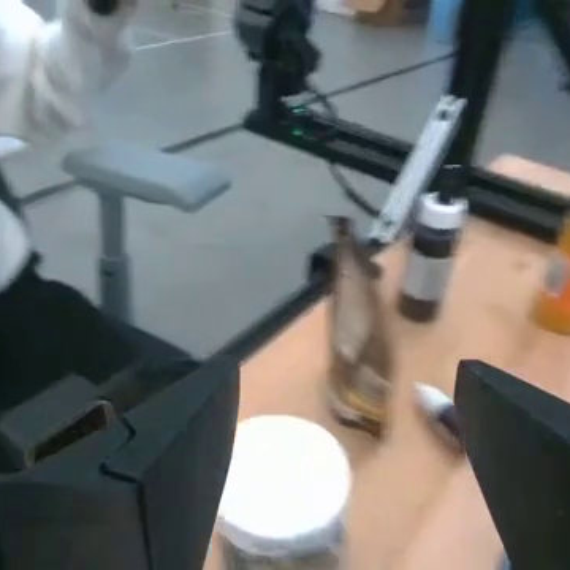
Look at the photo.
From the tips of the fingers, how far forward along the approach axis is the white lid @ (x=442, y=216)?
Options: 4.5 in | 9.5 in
9.5 in
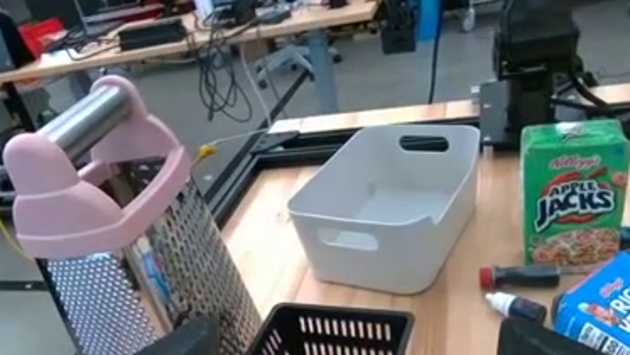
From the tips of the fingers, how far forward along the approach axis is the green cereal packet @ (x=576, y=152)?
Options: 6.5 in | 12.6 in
12.6 in
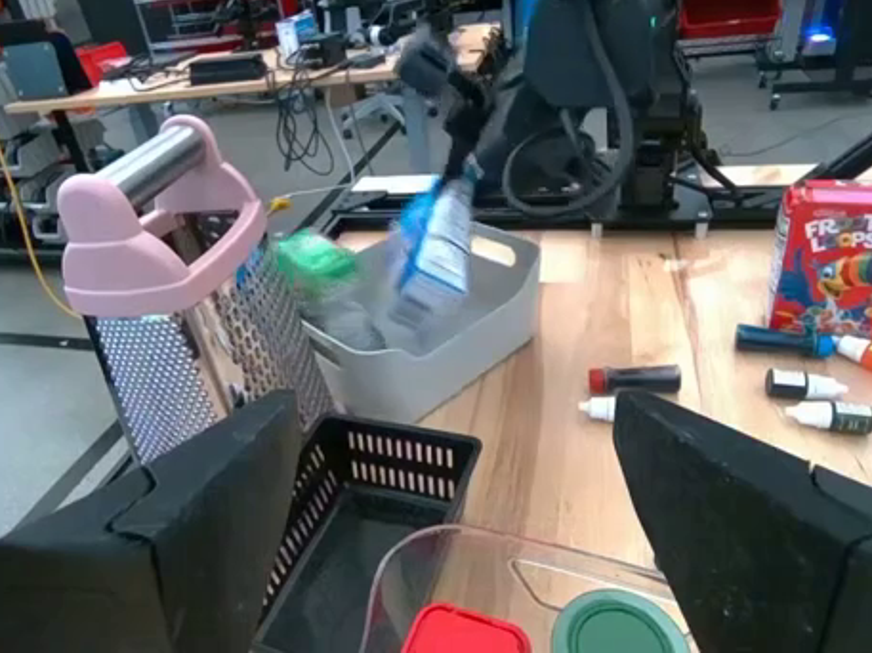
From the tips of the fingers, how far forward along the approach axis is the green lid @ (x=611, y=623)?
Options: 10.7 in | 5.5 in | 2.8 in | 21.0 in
2.8 in
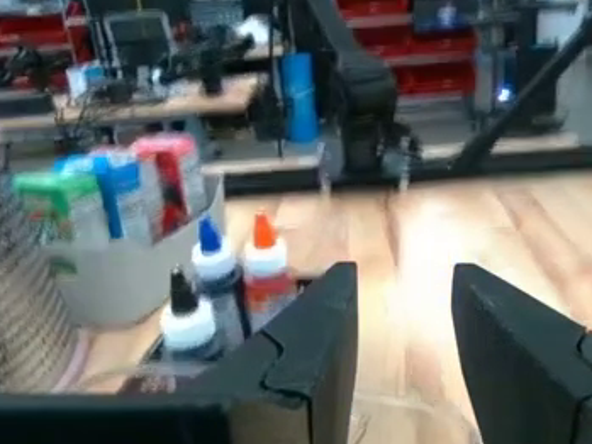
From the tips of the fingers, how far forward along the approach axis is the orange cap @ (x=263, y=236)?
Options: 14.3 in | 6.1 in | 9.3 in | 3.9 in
9.3 in
